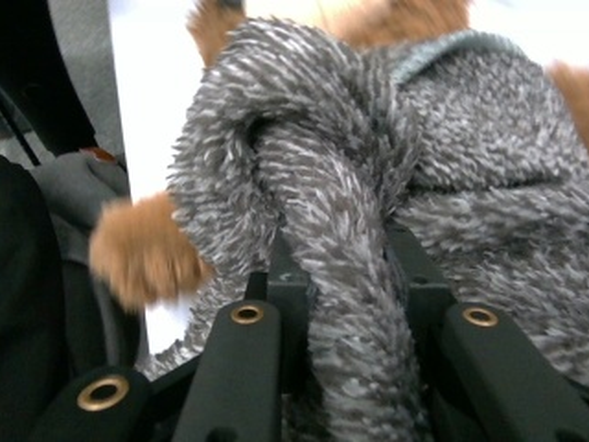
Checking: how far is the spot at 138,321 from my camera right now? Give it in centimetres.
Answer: 31.1 centimetres from the camera.
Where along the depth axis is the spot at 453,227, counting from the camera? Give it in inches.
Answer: It's roughly 4.2 inches from the lens.
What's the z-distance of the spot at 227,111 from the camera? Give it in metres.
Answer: The spot at 227,111 sits about 0.093 metres away.
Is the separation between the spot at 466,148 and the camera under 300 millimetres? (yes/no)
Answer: yes
